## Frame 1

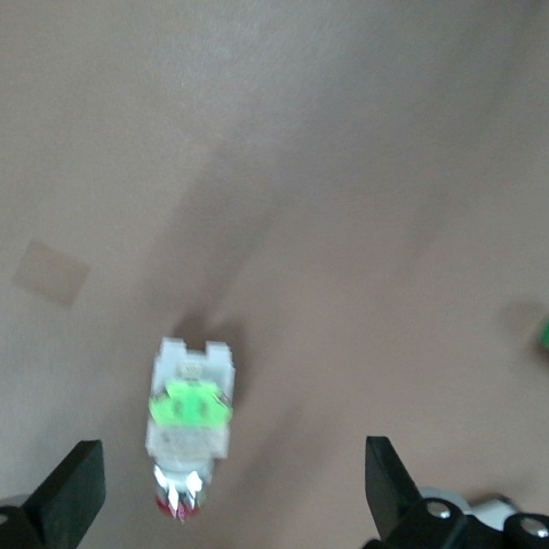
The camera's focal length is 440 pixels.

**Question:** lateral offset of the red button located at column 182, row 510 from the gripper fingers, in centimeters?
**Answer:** left by 2.9 centimeters

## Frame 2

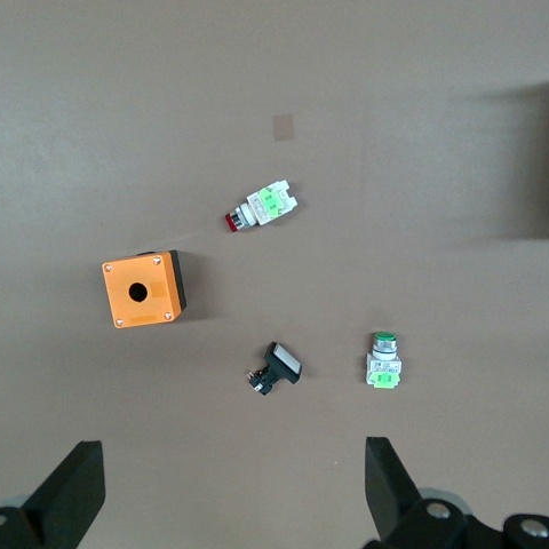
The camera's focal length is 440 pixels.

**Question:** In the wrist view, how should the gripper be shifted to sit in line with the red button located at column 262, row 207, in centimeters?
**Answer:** right by 0.6 centimeters, then up by 11.4 centimeters

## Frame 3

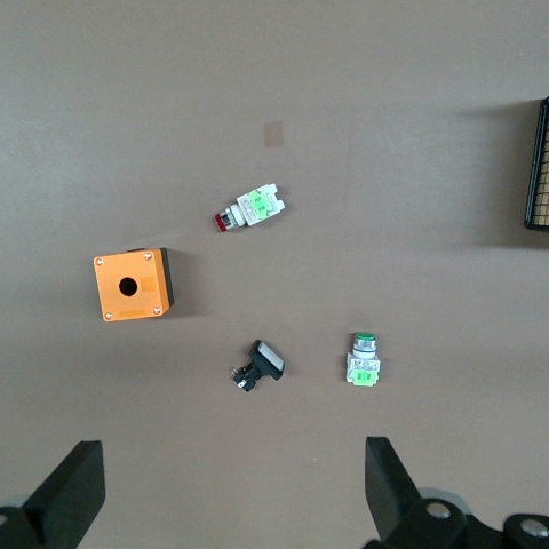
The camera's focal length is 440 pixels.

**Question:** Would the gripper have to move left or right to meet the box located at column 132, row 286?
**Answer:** left

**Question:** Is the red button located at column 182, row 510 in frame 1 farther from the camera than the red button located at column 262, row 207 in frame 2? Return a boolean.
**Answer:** false

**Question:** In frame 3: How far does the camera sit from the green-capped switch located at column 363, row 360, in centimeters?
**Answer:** around 55.6 centimeters

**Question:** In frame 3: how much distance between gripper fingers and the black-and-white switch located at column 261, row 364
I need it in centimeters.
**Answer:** around 39.1 centimeters

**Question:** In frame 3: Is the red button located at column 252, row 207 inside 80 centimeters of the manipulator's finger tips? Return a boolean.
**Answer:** true

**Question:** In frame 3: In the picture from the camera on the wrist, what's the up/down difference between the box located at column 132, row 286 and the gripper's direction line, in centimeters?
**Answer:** up by 2.2 centimeters

